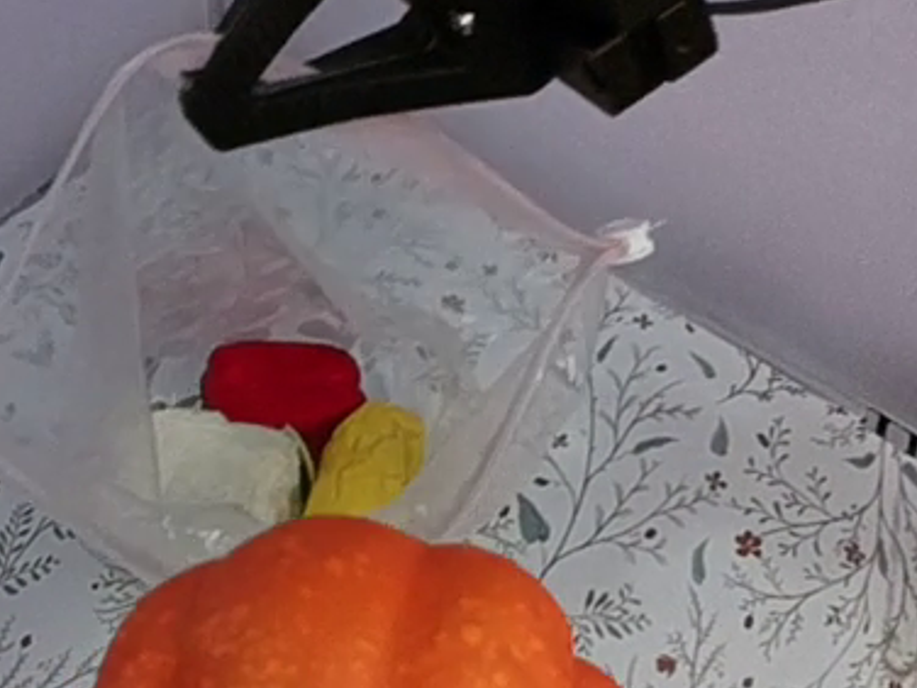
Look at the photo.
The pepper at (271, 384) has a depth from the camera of 42.2 cm.
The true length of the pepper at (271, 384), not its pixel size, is 8.0 cm.
